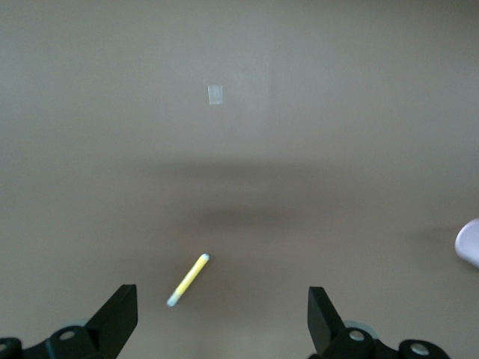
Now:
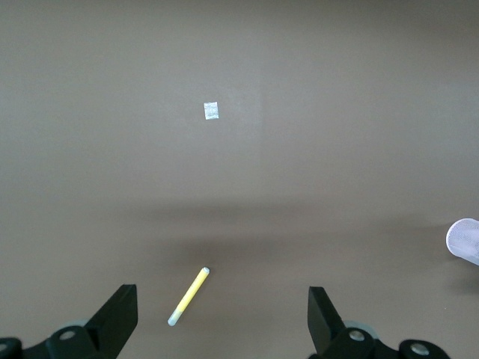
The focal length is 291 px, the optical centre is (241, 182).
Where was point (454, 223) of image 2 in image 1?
[468, 222]
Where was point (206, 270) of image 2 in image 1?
[207, 256]
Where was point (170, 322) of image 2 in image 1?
[169, 303]
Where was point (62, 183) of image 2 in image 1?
[64, 165]
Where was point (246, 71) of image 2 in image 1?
[254, 52]
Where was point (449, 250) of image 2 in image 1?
[459, 249]
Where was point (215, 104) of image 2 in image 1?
[219, 88]
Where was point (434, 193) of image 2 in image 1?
[450, 190]
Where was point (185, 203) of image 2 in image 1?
[186, 190]
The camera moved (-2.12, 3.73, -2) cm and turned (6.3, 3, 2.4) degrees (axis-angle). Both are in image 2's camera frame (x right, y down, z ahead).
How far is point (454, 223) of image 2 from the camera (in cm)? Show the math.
In image 1: (468, 222)
Lens distortion: small
Without the rotation = (468, 222) rotated by (-6.3, -3, -2.4) degrees = (451, 244)
Parallax in y = 244 - 223 = 21 px
Pixels from centre = 244 - 182 = 62 px
Depth = (focal length * move down - pixels from centre * move ahead) / parallax = (291 * 3.73 - 62 * (-2)) / 21 = (1085.43 - (-124)) / 21 = 1209.43 / 21 = 57.6 cm
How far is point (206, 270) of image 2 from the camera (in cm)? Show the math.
In image 1: (207, 256)
Lens distortion: small
Without the rotation = (207, 256) rotated by (-6.3, -3, -2.4) degrees = (194, 294)
Parallax in y = 294 - 270 = 24 px
Pixels from centre = 294 - 182 = 112 px
Depth = (focal length * move down - pixels from centre * move ahead) / parallax = (291 * 3.73 - 112 * (-2)) / 24 = (1085.43 - (-224)) / 24 = 1309.43 / 24 = 54.6 cm
